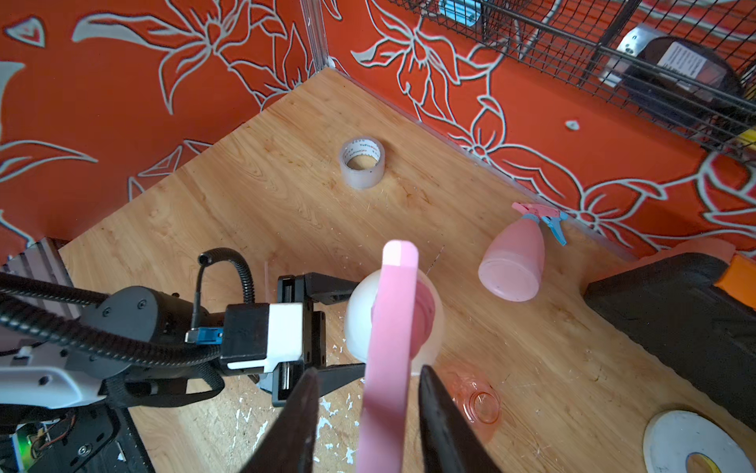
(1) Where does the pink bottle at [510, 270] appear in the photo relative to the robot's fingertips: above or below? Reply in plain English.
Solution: In the photo, the pink bottle at [510, 270] is above the robot's fingertips.
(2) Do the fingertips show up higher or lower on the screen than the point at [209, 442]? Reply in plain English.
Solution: In the 2D image, the fingertips appear higher than the point at [209, 442].
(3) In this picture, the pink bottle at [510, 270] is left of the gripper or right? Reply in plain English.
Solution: That's right.
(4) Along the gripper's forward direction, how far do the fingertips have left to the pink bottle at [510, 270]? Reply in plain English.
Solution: Something like 256 millimeters.
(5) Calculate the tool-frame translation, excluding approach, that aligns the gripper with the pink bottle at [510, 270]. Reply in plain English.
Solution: Go 200 millimeters to the right and 129 millimeters down.
